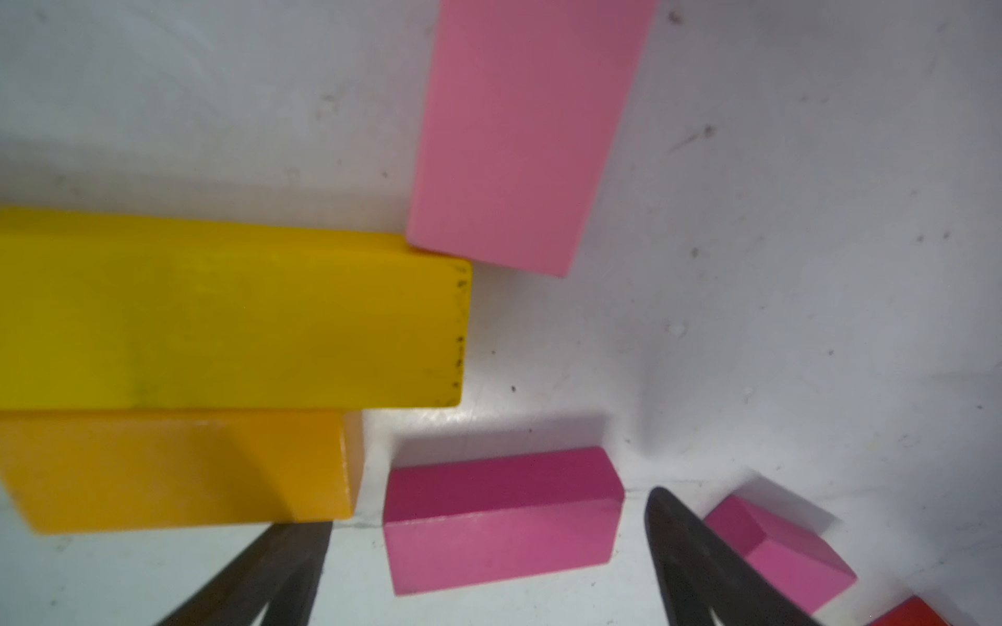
(1) Give the true size of the pink block seen at (488,520) along its longest axis. Measure in centimetres. Just the number.
Solution: 5.8
(2) Which object, the pink block seen at (488,520) or the magenta block seen at (784,551), has more distance to the camera?
Solution: magenta block
(3) What's the depth of the yellow block seen at (99,470) in this frame in centimetres? Just the number.
Solution: 6.3
